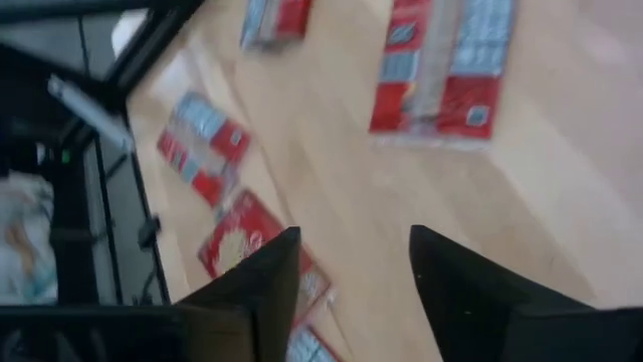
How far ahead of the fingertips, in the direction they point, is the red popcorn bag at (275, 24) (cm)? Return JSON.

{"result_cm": 33.4}

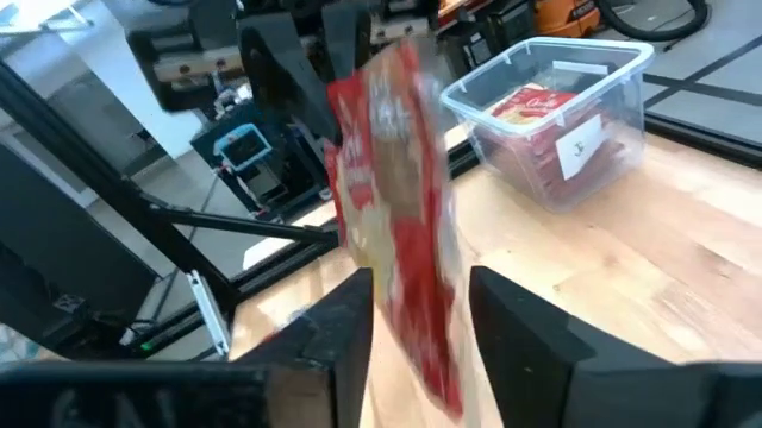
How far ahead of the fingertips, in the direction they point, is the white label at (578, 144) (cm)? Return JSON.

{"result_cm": 35.4}

